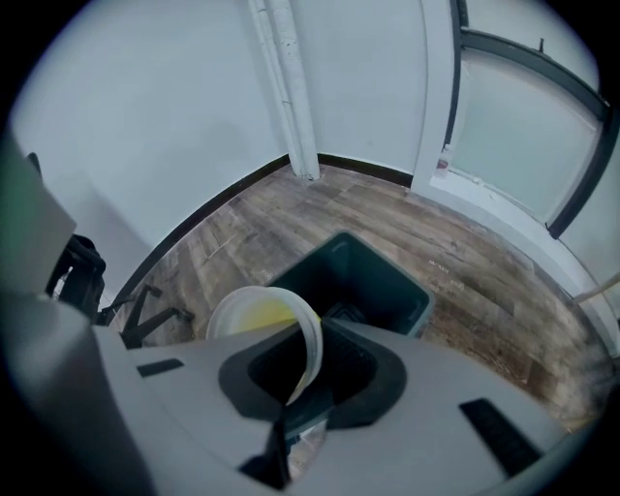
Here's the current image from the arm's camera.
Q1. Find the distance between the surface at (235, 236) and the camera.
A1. 72.2 centimetres

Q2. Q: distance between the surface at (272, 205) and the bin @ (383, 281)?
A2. 76.5 centimetres

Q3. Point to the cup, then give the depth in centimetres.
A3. (257, 314), 11.3 centimetres

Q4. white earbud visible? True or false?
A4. false

